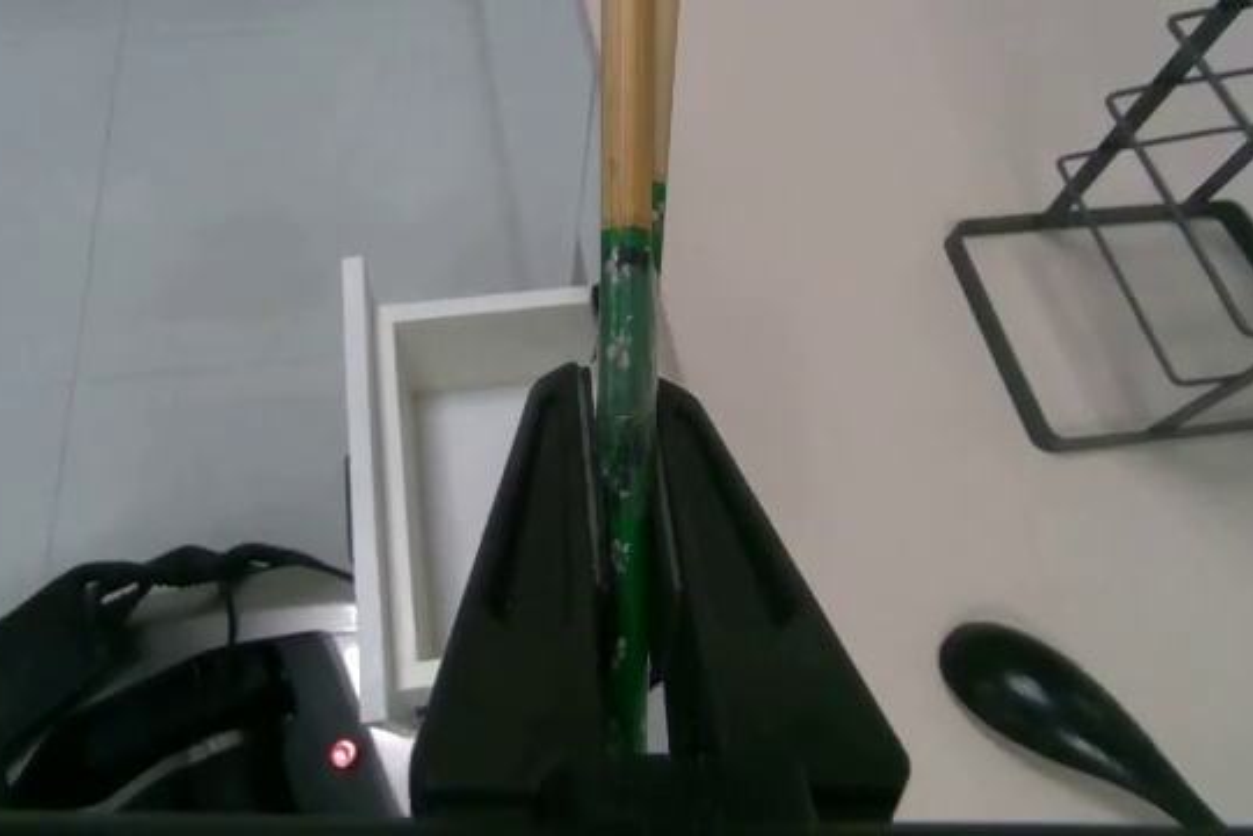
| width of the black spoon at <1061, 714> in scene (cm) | 3 |
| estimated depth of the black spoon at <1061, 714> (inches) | 11 |
